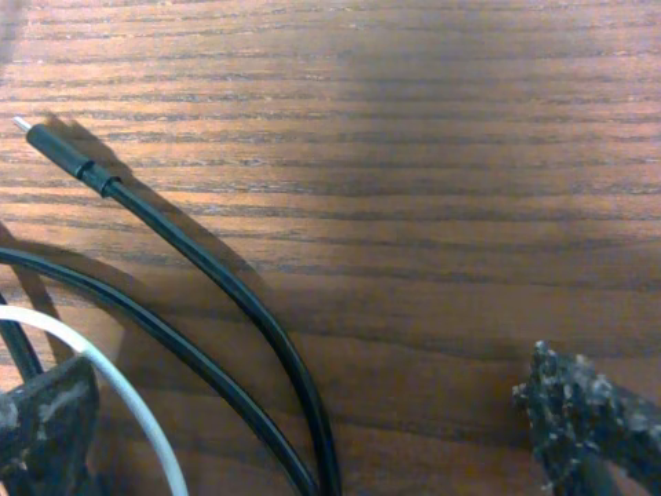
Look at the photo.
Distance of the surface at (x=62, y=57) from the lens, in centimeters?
13.2 cm, roughly.
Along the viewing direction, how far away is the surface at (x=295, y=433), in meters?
The depth is 0.101 m.
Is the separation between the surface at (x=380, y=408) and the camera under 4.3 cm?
No
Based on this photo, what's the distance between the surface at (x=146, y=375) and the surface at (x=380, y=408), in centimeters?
Somewhere around 5.6 cm.
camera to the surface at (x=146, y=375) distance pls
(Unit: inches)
The camera is 4.2 in from the surface at (x=146, y=375).
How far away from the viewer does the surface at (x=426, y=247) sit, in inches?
About 4.4 in.
